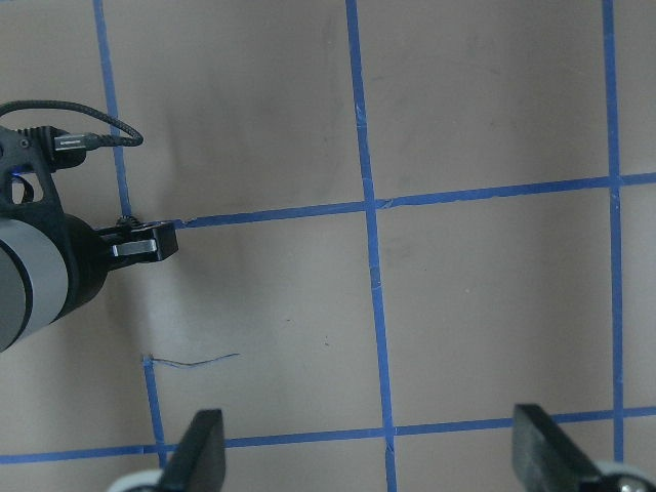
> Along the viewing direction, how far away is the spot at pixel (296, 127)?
0.465 meters or so.
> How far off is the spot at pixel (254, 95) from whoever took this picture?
Approximately 0.462 meters.
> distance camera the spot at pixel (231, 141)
The spot at pixel (231, 141) sits about 0.469 meters away.
